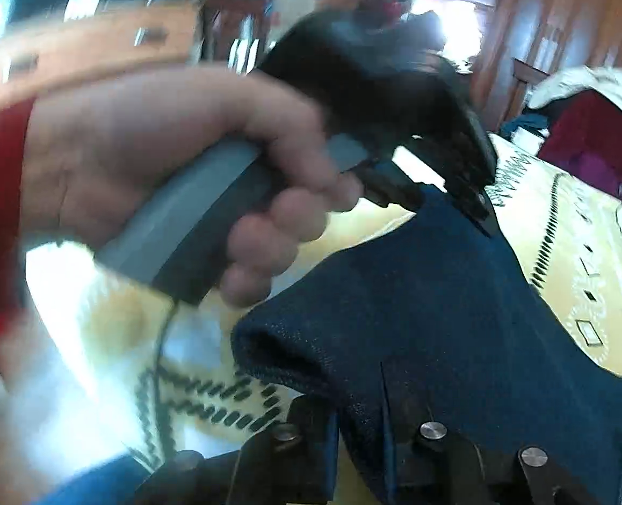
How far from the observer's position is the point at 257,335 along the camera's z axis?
117mm

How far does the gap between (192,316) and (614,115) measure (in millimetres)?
1760

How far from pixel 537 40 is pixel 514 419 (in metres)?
2.244

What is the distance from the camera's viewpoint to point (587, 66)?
120.7cm

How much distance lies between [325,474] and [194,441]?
10.4cm

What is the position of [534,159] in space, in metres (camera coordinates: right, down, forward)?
(0.757, -0.347, 0.923)

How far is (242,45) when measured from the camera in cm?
138.6

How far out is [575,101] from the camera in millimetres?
1059

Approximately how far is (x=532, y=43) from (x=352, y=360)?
2268mm

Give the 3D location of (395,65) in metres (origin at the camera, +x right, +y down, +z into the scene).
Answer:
(0.027, -0.066, 0.098)

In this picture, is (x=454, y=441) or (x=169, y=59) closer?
(x=454, y=441)

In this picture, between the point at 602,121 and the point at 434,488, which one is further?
the point at 602,121

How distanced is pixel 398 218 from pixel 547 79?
1.893 meters

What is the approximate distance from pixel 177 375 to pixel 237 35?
5.507 ft

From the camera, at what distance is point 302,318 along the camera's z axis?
0.124m

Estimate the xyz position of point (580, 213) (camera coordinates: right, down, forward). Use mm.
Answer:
(644, -115, 600)

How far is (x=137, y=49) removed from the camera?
0.808 m

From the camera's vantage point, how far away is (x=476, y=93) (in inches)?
69.24

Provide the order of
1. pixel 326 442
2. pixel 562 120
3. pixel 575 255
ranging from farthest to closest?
pixel 562 120 → pixel 575 255 → pixel 326 442

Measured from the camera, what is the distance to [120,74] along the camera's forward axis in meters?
0.816

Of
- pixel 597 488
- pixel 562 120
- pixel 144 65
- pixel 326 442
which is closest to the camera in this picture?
pixel 326 442

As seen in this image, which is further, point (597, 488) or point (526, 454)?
point (597, 488)

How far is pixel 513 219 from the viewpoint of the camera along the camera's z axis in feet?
1.489
